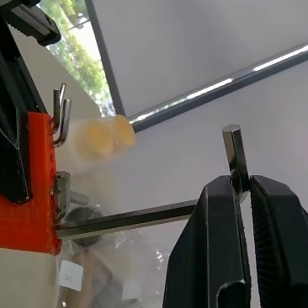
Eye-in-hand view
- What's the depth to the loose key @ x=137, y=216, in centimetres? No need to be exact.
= 12
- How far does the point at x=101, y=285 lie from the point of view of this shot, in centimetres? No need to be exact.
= 43
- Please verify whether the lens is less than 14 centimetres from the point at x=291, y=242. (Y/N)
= Y
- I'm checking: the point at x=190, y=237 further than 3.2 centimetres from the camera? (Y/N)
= Y
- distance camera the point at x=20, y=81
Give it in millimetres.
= 139
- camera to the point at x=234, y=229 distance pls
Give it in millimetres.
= 68
